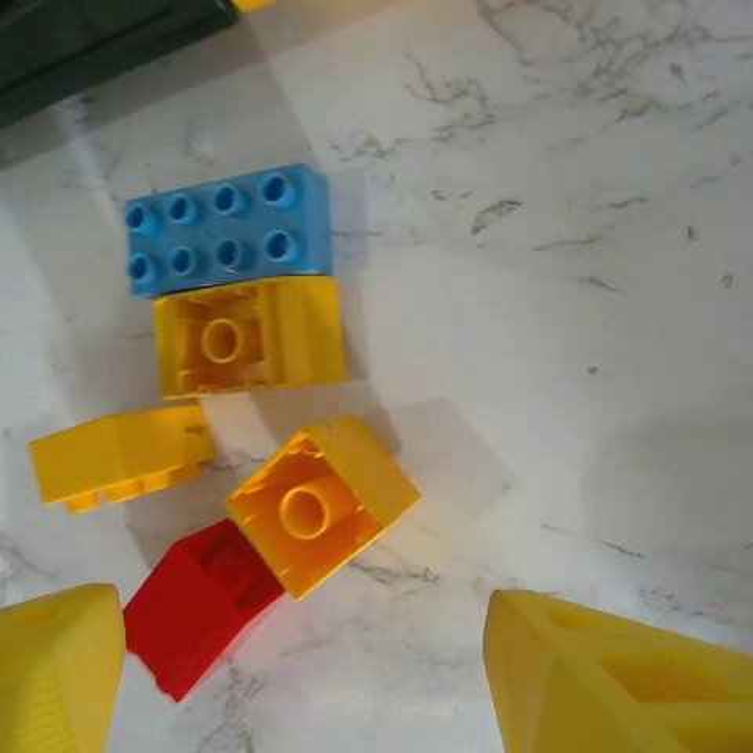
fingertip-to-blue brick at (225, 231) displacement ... left by 1.0 in / up by 1.4 in / forward by 4.6 in
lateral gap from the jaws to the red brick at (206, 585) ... left by 1.1 in
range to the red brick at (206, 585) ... 6.9 in
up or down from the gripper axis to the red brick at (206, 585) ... down
